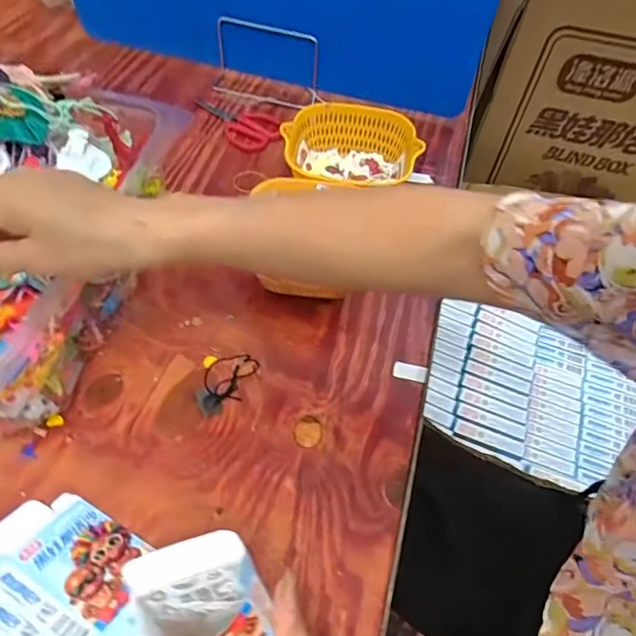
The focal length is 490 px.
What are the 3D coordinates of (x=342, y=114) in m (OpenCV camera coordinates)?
(0.030, -0.251, 0.627)

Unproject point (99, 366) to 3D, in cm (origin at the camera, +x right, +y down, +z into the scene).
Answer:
(-20.6, 4.7, 45.6)

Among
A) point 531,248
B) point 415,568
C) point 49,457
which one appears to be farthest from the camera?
point 415,568

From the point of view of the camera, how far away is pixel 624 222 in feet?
0.81

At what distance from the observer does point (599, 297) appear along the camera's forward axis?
0.845 feet

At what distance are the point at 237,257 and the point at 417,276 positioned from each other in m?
0.12

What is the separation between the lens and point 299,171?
54.4 cm

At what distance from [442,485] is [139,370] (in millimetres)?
337

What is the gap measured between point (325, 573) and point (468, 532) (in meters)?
0.20

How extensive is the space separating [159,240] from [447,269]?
0.616 feet

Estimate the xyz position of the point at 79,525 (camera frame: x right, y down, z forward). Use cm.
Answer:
(-18.4, 16.0, 36.3)

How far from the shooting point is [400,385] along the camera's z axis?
0.47 metres

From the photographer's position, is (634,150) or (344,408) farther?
(634,150)

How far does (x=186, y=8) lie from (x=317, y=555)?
29.91 inches

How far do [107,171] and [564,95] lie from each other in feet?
2.09

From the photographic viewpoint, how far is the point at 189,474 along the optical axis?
0.40 m

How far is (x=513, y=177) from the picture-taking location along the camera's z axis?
2.716 feet

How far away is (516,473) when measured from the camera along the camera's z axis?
530 mm

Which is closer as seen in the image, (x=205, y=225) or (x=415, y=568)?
(x=205, y=225)

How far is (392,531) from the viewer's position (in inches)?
15.04

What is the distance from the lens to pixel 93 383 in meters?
0.45

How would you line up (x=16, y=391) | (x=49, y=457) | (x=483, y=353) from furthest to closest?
(x=483, y=353) → (x=49, y=457) → (x=16, y=391)

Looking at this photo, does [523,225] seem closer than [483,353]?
Yes
